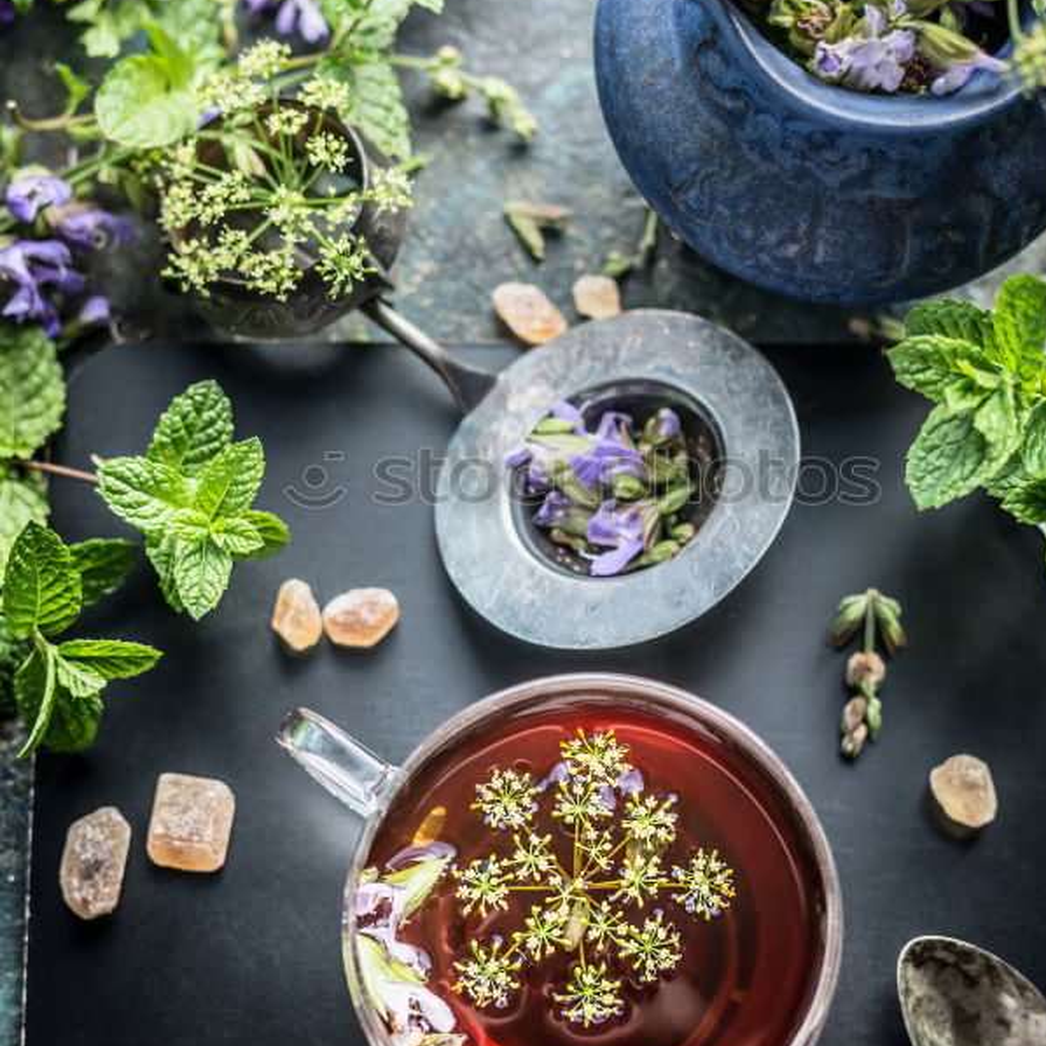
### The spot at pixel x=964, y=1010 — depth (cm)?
48.5cm

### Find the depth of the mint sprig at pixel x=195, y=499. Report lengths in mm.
486mm

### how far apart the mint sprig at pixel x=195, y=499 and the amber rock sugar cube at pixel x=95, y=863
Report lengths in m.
0.078m

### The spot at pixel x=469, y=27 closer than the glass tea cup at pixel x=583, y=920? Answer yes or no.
No

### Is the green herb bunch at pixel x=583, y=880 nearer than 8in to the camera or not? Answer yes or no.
No

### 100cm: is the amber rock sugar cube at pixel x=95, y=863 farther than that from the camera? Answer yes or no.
No

